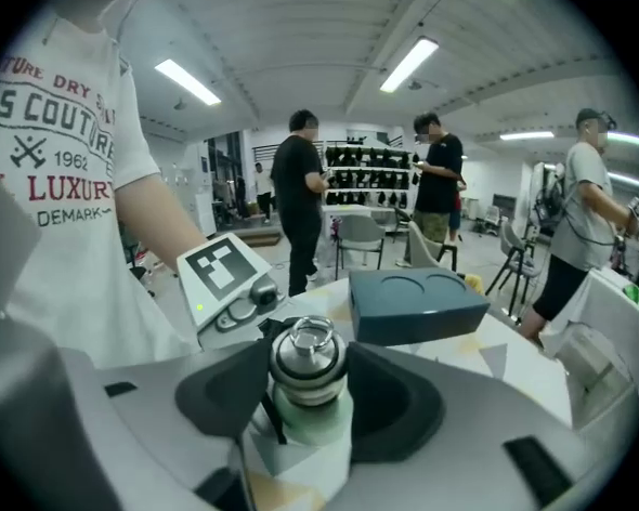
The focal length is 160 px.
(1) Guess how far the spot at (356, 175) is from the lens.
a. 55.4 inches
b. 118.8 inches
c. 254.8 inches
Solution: b
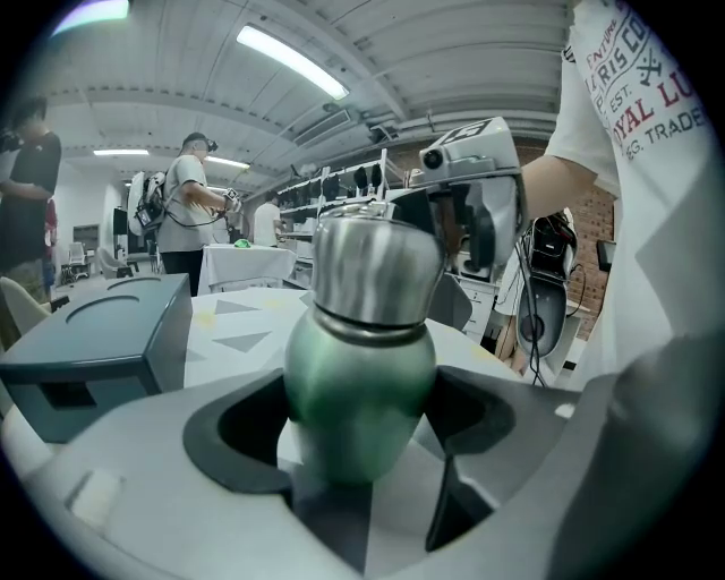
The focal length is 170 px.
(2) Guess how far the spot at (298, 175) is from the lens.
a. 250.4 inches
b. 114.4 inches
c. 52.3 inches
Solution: b
